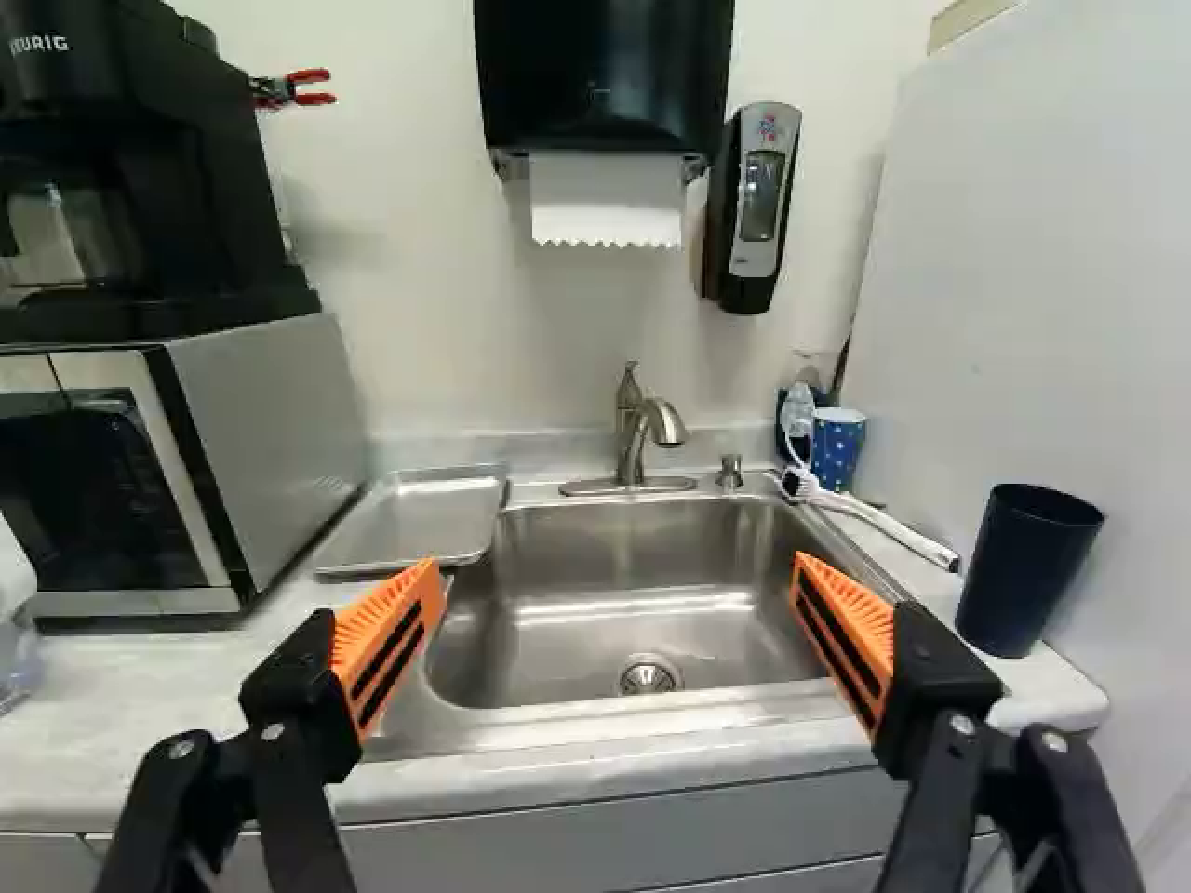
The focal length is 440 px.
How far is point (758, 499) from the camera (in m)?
0.809
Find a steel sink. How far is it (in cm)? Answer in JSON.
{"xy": [633, 575], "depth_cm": 83.0}
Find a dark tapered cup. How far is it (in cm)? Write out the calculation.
Position in the image: (1028, 568)
Opposite edges: (997, 655), (1053, 489)
Size in the image = sqrt((1053 - 997)^2 + (655 - 489)^2) = 175 px
Actual size: about 18.2 cm
Depth = focal length * actual size / size in the image = 440 * 18.2 / 175 = 45.8 cm
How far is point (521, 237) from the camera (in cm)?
75.0
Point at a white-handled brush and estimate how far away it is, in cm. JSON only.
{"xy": [892, 531], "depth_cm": 66.6}
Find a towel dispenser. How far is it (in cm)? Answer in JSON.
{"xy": [607, 77], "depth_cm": 50.1}
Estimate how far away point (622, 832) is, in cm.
39.7
